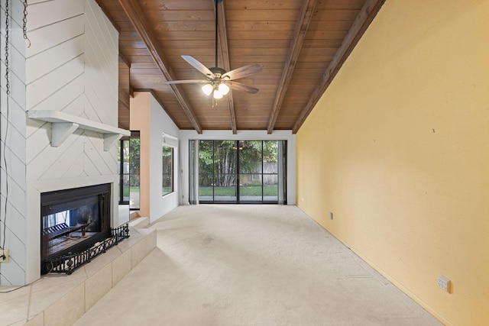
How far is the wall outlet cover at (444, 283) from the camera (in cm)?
199.1
